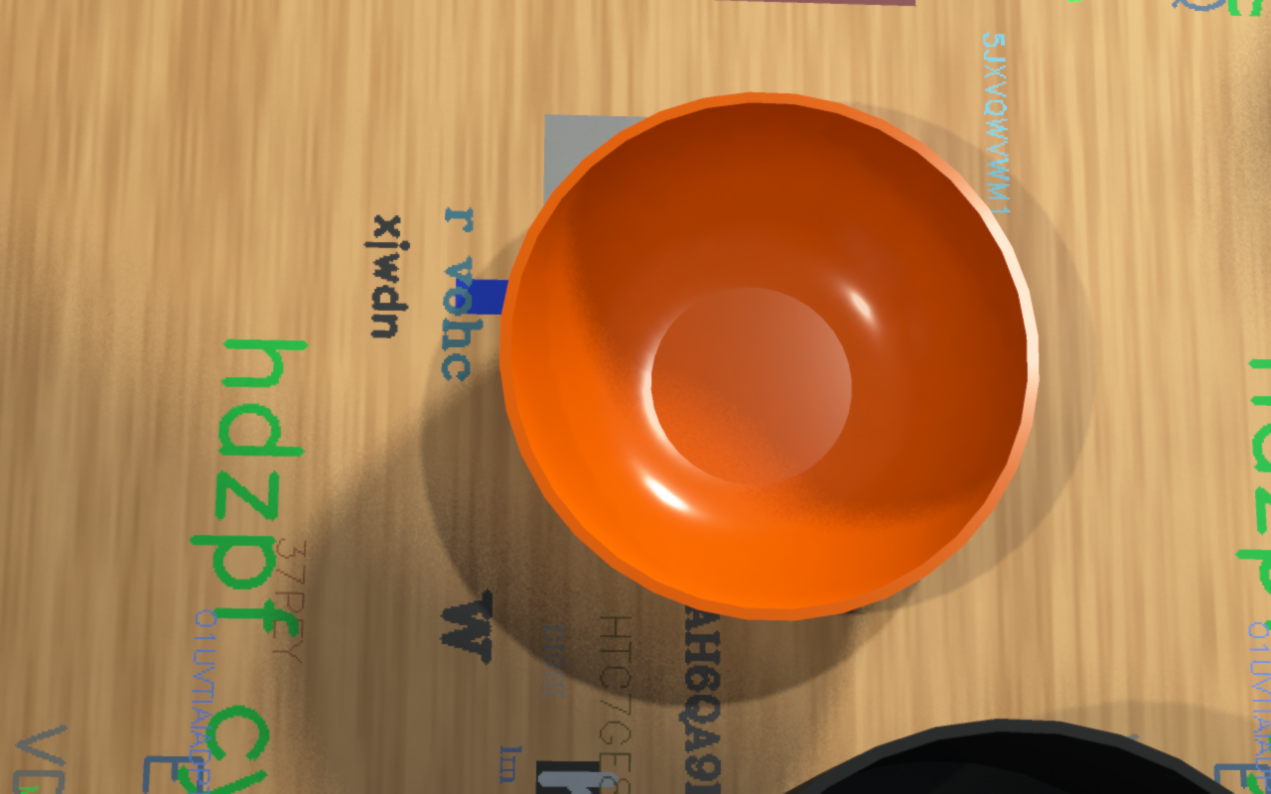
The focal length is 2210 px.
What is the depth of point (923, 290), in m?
0.62
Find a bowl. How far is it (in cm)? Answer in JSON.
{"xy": [769, 356], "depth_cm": 62.6}
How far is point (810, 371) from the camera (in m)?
0.63
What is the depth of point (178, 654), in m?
0.60
